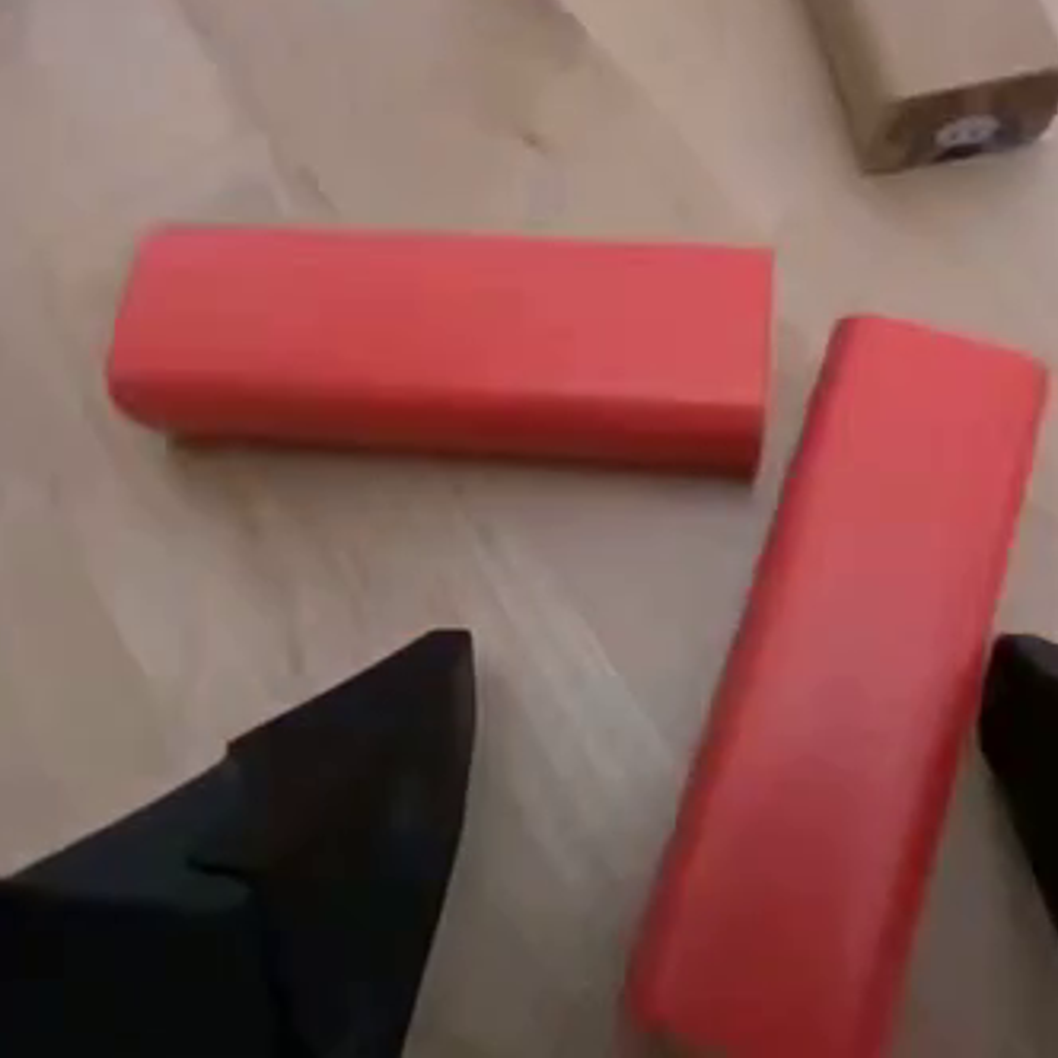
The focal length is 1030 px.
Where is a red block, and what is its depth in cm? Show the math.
Position in the image: (775, 932)
Opposite edges: (729, 666), (963, 729)
Apparent size = √((963 - 729)² + (729 - 666)²) = 242 px
Physical size ≈ 2.3 cm
Distance = focal length × physical size / apparent size = 1030 × 2.3 / 242 = 9.8 cm
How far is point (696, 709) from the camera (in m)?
0.11
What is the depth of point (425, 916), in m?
0.09
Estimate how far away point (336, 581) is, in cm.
12.3
